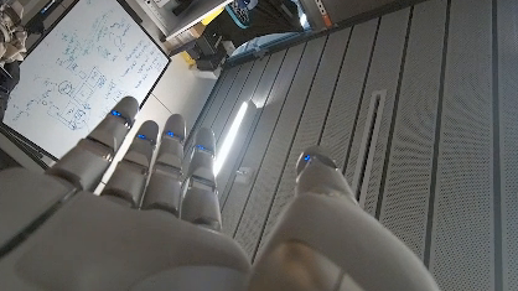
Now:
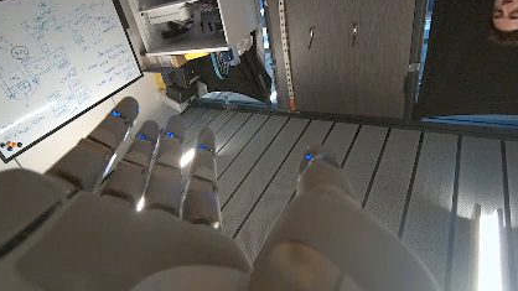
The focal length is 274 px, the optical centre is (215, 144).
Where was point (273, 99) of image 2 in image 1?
[304, 24]
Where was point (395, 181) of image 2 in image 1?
[474, 48]
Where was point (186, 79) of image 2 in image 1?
[211, 45]
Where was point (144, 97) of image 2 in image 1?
[177, 80]
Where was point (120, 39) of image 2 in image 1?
[139, 35]
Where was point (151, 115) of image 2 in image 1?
[191, 94]
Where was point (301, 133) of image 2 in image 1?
[346, 45]
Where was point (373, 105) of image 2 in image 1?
out of view
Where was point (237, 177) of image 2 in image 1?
[293, 117]
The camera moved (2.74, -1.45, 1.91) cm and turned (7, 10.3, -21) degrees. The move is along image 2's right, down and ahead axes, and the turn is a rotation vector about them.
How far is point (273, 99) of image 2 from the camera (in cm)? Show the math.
In image 1: (304, 24)
Lens distortion: small, but non-square pixels can throw off triangulation
Depth ≈ 246.0 cm
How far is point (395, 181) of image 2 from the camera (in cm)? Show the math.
In image 1: (474, 48)
Lens distortion: small, but non-square pixels can throw off triangulation
Depth ≈ 166.1 cm
